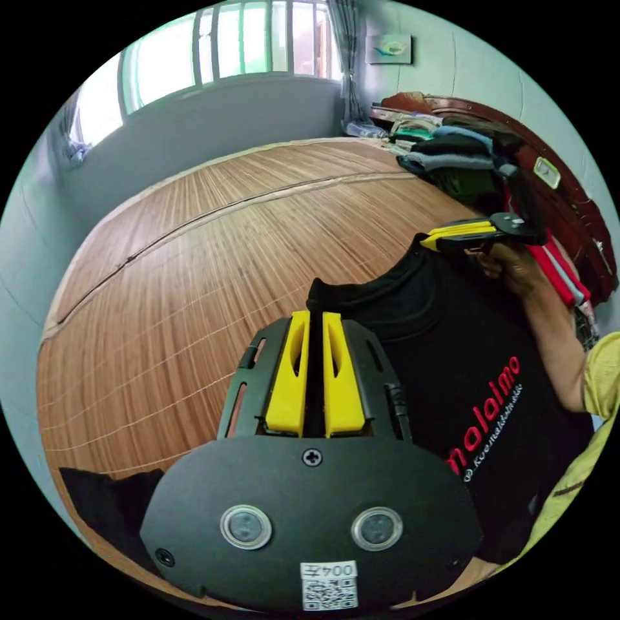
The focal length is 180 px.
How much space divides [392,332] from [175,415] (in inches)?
12.98

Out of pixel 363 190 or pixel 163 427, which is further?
pixel 363 190

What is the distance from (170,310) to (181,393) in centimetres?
15.6

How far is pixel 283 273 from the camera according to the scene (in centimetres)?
31.1

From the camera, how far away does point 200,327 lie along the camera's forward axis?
0.855 feet

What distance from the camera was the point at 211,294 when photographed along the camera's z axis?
29.0 centimetres

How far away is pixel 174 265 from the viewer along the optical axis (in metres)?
0.331

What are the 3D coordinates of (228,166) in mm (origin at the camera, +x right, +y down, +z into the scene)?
(-460, -823, 734)

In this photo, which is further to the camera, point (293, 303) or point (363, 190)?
point (363, 190)

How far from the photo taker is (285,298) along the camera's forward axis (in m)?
0.286

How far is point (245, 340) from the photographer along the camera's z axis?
25.1 centimetres

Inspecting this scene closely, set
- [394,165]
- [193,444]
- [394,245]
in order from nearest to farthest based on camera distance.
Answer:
[193,444] < [394,245] < [394,165]

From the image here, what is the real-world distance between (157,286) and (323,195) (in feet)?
1.613

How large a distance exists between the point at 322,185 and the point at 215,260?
0.425 m

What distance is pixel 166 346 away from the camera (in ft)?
0.795

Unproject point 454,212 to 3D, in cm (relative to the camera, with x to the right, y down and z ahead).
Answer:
(52.6, -38.6, 48.6)

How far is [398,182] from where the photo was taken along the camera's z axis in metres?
0.569

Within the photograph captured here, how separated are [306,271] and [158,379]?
0.307 m

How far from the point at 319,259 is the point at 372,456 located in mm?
319

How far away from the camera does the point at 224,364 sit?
0.233 m

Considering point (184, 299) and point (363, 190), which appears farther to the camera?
point (363, 190)

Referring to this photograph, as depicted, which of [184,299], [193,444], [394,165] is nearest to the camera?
[193,444]

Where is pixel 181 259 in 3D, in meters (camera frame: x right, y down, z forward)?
(-0.295, -0.130, 0.340)
